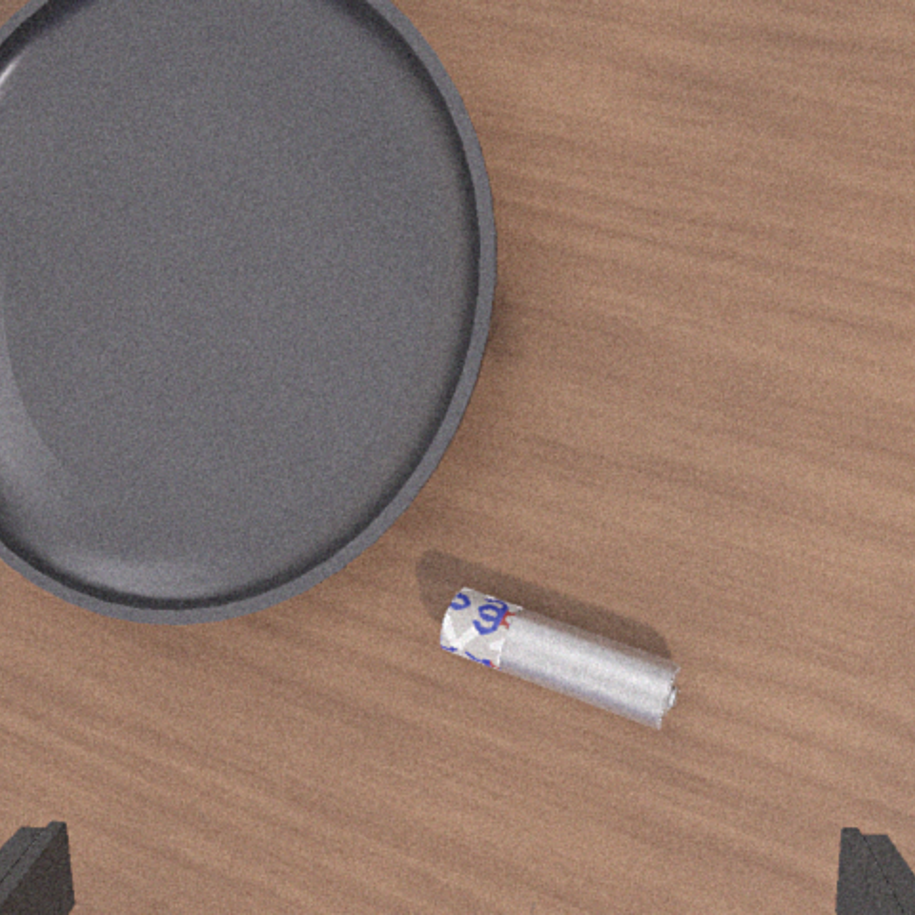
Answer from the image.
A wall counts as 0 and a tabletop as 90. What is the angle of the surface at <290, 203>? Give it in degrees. 90
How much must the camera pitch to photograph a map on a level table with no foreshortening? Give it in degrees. 20
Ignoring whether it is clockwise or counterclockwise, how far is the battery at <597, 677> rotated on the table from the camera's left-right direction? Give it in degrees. 17
